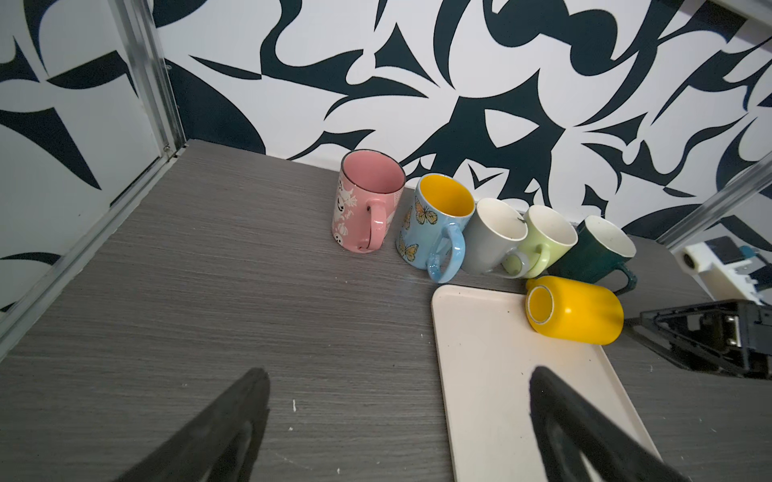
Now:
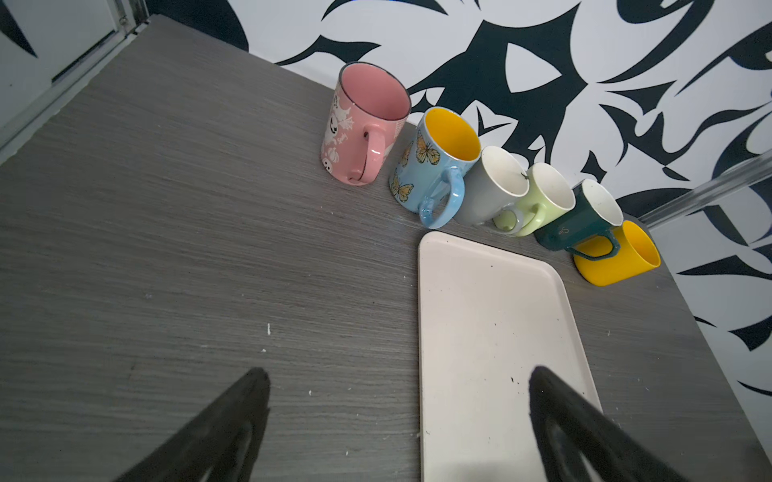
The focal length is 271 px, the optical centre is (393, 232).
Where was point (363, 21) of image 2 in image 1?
[358, 115]
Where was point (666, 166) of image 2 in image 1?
[666, 187]
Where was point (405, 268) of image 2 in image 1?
[421, 326]
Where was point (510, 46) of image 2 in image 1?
[487, 111]
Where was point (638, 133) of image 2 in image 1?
[627, 161]
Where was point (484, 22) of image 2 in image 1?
[460, 97]
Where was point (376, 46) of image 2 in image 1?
[372, 131]
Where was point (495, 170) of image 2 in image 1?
[492, 220]
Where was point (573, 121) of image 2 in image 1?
[561, 161]
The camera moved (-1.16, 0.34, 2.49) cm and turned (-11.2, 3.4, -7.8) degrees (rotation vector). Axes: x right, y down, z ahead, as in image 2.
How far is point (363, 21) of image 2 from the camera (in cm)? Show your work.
Match in image 1: (358, 115)
Lens distortion: small, but non-square pixels can throw off triangulation
Estimated depth ~ 41.0 cm
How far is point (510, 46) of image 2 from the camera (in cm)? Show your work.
Match in image 1: (487, 111)
Lens distortion: small, but non-square pixels can throw off triangulation
Estimated depth ~ 44.0 cm
